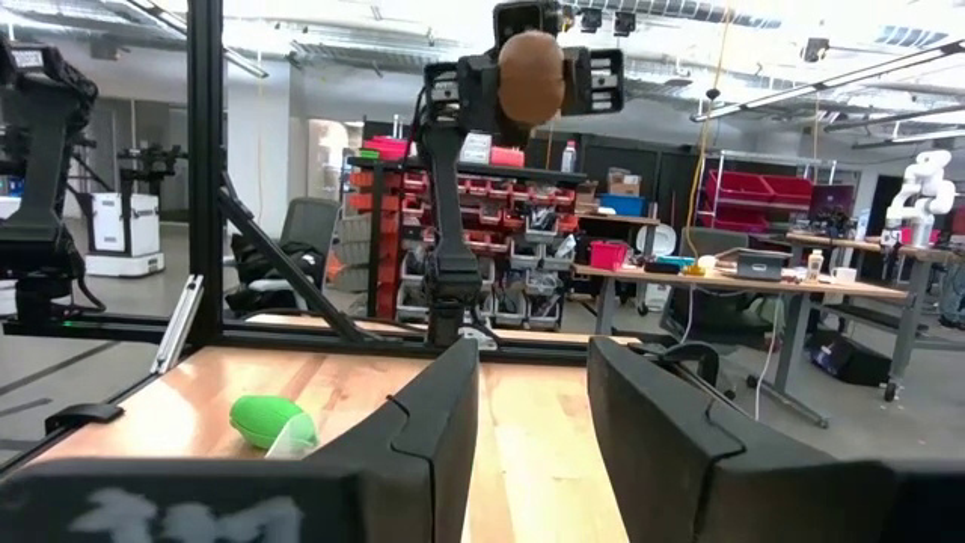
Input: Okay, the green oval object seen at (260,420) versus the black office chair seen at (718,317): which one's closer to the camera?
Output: The green oval object
